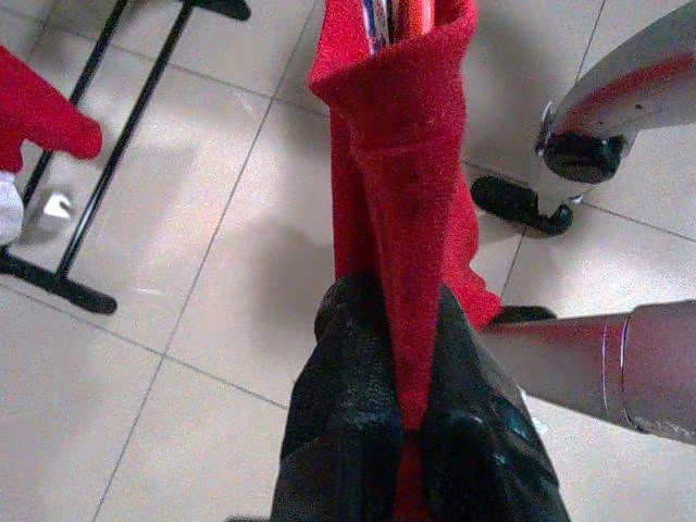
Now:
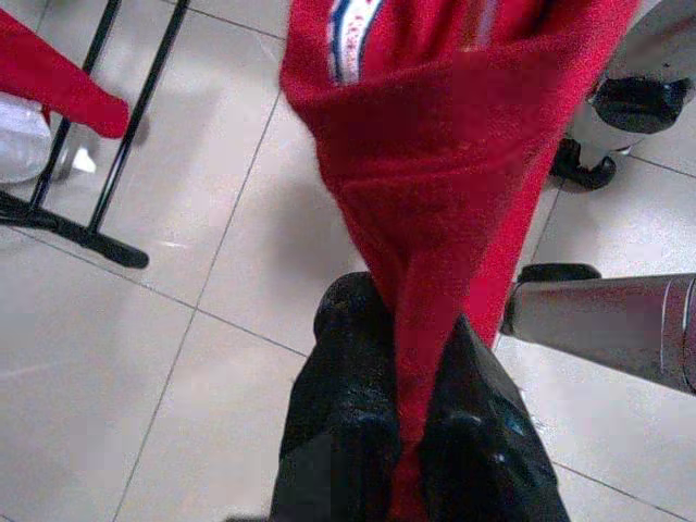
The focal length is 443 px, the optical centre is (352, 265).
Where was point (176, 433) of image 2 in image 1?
[138, 489]
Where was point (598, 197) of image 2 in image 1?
[557, 242]
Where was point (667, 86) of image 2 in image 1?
[604, 141]
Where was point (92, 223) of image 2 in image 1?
[60, 268]
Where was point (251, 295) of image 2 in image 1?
[222, 340]
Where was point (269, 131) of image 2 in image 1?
[243, 179]
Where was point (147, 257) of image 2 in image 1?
[115, 302]
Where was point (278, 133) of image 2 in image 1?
[253, 180]
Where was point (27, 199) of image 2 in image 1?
out of view
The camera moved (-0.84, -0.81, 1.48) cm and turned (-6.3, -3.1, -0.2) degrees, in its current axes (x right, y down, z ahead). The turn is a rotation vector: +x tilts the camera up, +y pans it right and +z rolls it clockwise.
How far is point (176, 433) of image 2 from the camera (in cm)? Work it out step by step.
Match in image 1: (138, 489)
Lens distortion: small
Without the rotation = (138, 489) rotated by (6.3, 3.1, 0.2) degrees = (175, 426)
Disparity in y = 426 - 433 = -7 px, too small to triangulate
Depth ~ 86.1 cm
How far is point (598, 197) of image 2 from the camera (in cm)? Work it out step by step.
Match in image 1: (557, 242)
Lens distortion: small
Without the rotation = (557, 242) rotated by (6.3, 3.1, 0.2) degrees = (590, 192)
Disparity in x = 590 - 598 = -8 px, too small to triangulate
Depth ~ 74.7 cm
